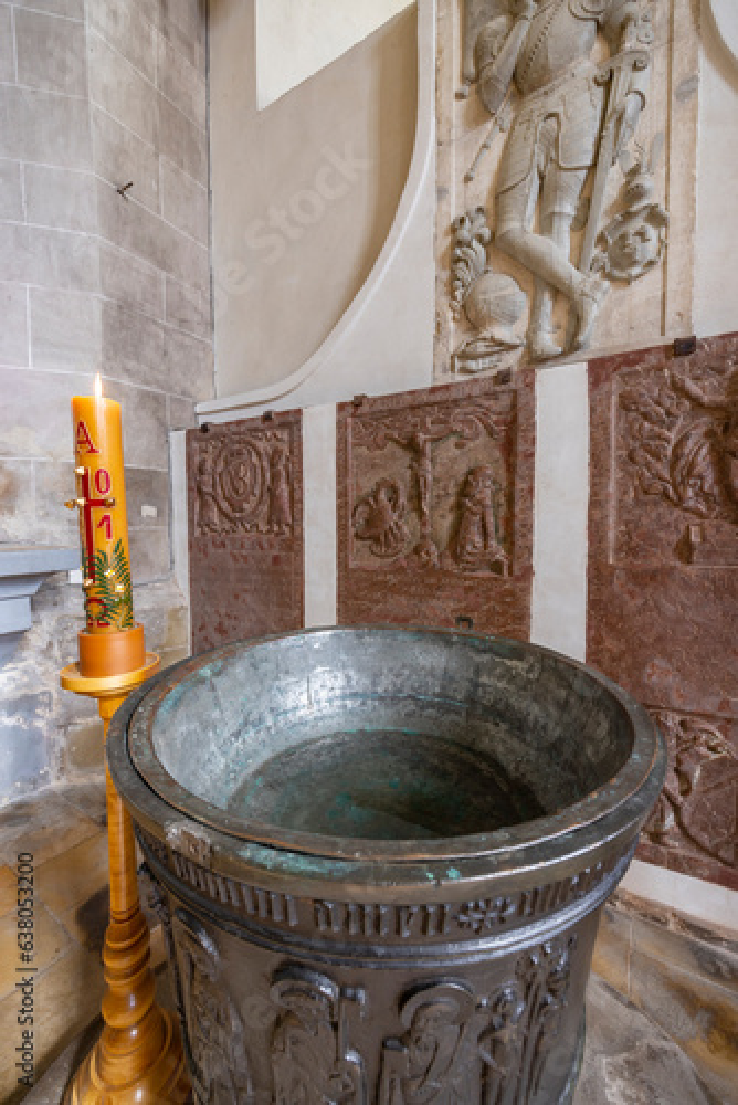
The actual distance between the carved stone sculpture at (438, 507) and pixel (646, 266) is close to 1.09 m.
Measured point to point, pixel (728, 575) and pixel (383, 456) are 1.31 m apart.
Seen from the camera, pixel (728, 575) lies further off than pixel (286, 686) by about 0.30 m.
